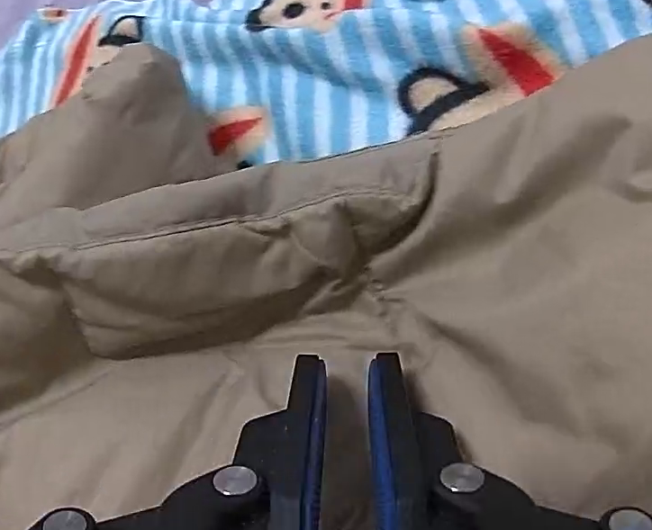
Operator: Say how far the surface at [24, 16] is from the surface at [582, 58].
Robot: Approximately 396 millimetres
Operator: camera to the surface at [582, 58] longer than camera to the surface at [24, 16]?
Robot: No
Operator: How far is the surface at [611, 131] from where the picture was taken?
Robot: Approximately 124 millimetres
Operator: From where this photo was taken, how far away is the surface at [112, 52]?
Robot: Approximately 282 millimetres
Operator: Which of the surface at [209, 374] and the surface at [547, 67] is at the front, depth-wise?
Robot: The surface at [209, 374]
Operator: Work out how far the surface at [158, 177] is from the camera's viewpoint.
Robot: Approximately 185 millimetres
